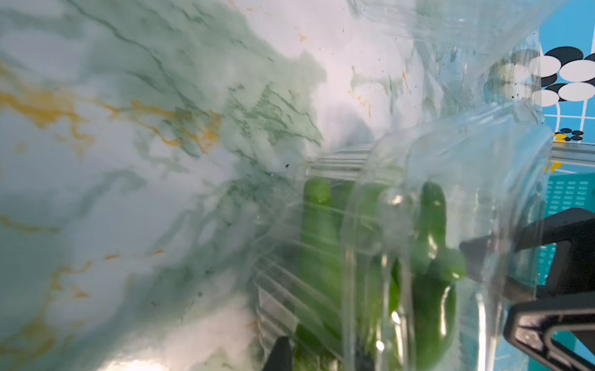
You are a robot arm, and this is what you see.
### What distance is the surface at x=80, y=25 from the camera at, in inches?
Depth: 2.8 in.

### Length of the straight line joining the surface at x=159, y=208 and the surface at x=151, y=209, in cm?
About 0.2 cm apart.

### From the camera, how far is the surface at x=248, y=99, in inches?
Its depth is about 4.2 in.

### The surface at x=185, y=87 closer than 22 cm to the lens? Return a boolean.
True

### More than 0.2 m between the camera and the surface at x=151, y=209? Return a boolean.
False

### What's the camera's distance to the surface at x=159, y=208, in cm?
9.1 cm or so.

